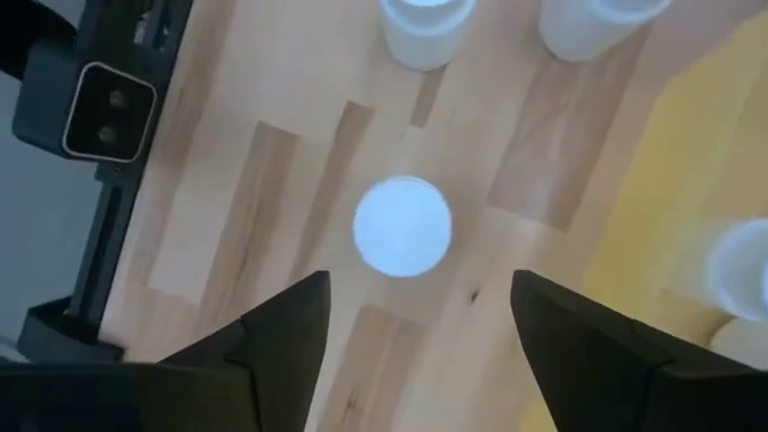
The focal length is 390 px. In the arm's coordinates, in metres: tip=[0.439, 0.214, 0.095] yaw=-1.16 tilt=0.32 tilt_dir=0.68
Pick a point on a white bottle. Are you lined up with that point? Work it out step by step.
White bottle: at (585, 25)
Going straight down, the gripper lands at: (422, 264)
Error right in the image ≈ 0.068 m
Error up in the image ≈ 0.097 m
Image right, in the arm's axes = (cos(yaw), sin(yaw)) = (cos(-1.16), sin(-1.16)) = (0.399, -0.917)
Image up, in the arm's axes = (-sin(yaw), cos(yaw)) = (0.917, 0.399)
Move = error right × image right + error up × image up = 0.068 × (0.399, -0.917) + 0.097 × (0.917, 0.399) = (0.116, -0.024) m
New position = tip + move = (0.439, 0.214) + (0.116, -0.024) = (0.555, 0.190) m
Distance to move = √(0.116² + (-0.024)²) = 0.118 m
Lined up (within 0.02 m)? 0.118 ≥ 0.02, so no
